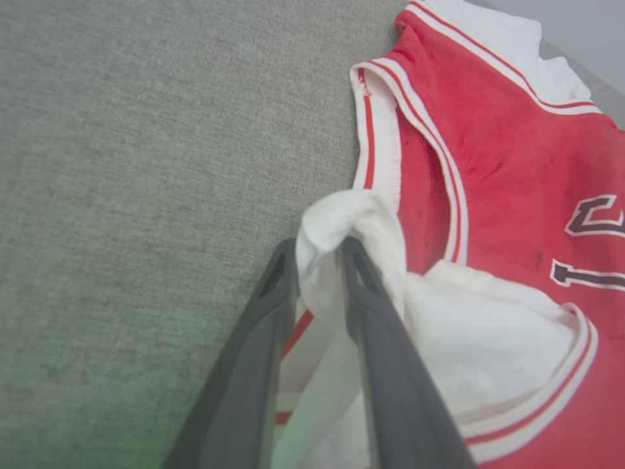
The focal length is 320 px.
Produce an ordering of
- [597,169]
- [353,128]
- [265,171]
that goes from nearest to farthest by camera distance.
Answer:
[265,171]
[353,128]
[597,169]

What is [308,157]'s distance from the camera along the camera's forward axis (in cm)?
13.7

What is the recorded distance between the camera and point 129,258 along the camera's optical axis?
105mm

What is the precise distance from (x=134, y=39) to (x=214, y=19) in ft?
0.123

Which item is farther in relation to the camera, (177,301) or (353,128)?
(353,128)

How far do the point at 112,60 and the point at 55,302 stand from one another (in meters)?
0.091

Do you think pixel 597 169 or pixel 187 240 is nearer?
pixel 187 240

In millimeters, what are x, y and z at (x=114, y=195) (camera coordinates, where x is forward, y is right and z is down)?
(109, -65, -13)

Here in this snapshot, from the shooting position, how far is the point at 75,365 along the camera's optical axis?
0.093 m

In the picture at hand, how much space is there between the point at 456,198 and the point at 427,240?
0.083 feet

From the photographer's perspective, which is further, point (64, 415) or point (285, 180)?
point (285, 180)

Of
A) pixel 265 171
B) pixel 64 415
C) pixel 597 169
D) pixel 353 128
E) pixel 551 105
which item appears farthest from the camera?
pixel 551 105

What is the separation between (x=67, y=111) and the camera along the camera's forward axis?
112 millimetres

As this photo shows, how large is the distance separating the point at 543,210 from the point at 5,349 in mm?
229

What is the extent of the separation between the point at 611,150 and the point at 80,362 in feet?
0.909

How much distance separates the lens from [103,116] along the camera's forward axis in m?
0.116

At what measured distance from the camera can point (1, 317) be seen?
9.1cm

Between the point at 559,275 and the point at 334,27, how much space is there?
0.589ft

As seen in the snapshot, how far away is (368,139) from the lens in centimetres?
14.4

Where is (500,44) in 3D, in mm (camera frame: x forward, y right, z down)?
(204, 129, -131)

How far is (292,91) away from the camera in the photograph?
145 mm

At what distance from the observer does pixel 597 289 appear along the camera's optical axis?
152mm

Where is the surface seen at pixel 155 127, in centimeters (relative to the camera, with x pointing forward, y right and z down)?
(12.0, -5.8, -4.0)
